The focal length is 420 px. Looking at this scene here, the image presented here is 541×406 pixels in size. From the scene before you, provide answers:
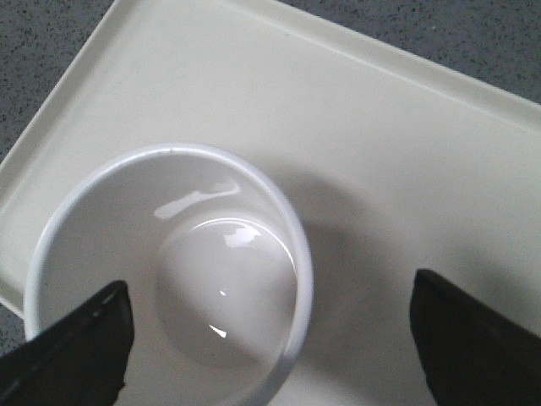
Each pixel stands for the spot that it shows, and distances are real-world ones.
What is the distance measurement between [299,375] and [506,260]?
11.4 cm

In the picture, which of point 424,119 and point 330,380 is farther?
point 424,119

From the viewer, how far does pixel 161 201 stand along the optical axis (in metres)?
0.178

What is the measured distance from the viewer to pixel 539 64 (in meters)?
0.226

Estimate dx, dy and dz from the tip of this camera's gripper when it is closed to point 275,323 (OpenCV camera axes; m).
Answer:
(0.001, 0.033, 0.093)

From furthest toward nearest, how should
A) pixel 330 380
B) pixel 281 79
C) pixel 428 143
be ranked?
pixel 281 79
pixel 428 143
pixel 330 380

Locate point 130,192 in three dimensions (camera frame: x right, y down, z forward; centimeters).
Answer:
(-5.2, 0.0, 16.0)

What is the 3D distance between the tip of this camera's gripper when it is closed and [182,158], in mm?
63

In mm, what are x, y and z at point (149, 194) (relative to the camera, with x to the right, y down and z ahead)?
(-48, 1, 168)

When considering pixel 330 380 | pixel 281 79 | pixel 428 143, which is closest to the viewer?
pixel 330 380

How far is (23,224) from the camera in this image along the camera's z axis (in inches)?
9.58

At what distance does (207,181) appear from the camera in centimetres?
16.7

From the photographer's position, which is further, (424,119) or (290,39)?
(290,39)

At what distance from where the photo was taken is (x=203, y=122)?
24.3cm

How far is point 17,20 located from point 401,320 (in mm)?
305

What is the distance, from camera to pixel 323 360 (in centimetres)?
20.2

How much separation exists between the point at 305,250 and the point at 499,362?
6.2 centimetres

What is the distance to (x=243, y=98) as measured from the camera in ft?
0.799

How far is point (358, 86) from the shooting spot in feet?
0.770

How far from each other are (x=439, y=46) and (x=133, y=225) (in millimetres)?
190

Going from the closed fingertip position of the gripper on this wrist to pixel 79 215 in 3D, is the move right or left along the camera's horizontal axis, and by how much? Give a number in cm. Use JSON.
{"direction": "left", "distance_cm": 7.0}

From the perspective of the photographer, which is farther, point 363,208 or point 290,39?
point 290,39

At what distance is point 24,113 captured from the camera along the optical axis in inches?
10.40

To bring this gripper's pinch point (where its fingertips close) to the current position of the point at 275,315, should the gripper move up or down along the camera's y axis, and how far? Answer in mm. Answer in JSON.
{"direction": "down", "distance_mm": 30}

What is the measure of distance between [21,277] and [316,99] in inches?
7.61

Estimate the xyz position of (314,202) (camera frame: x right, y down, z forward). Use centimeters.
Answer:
(2.5, 0.5, 22.2)

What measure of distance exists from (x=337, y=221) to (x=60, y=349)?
15.8cm
